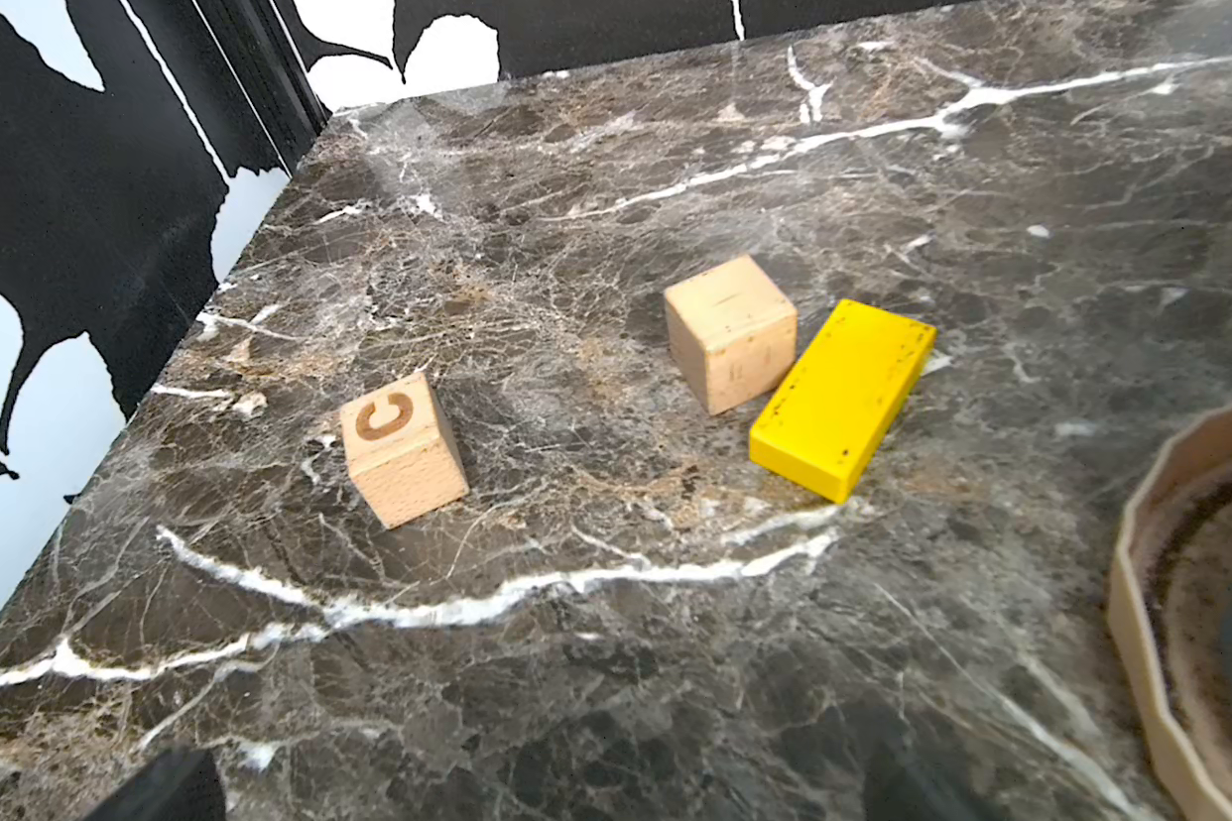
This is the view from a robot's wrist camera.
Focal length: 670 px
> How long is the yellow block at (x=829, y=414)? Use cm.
It's about 5.8 cm long.
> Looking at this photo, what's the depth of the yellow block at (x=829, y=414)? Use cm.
Roughly 18.4 cm from the viewpoint.
